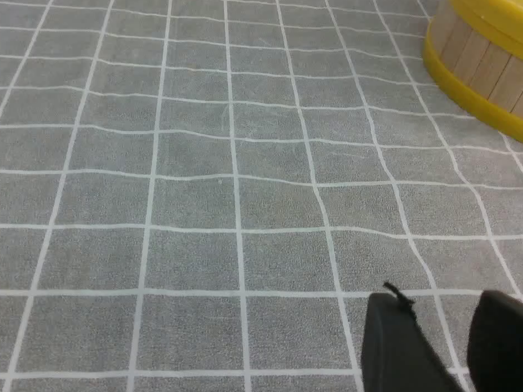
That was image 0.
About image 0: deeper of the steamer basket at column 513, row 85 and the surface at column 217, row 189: The steamer basket at column 513, row 85
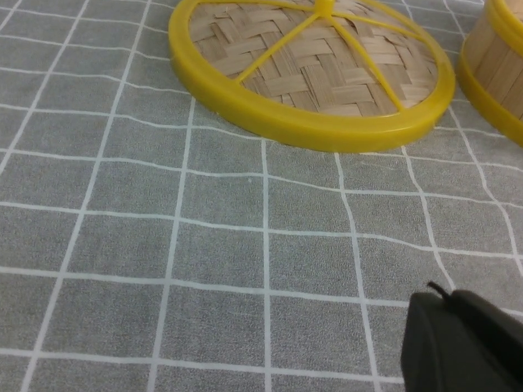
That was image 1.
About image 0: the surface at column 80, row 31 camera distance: 15.0in
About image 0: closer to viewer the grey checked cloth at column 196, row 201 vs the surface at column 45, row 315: The surface at column 45, row 315
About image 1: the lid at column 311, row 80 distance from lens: 13.3in
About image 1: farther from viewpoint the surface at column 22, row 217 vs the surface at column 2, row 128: The surface at column 2, row 128
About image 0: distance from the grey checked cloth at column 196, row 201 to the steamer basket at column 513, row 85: 9.2in
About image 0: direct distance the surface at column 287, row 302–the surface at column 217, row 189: 3.1in
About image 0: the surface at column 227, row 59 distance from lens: 15.1in
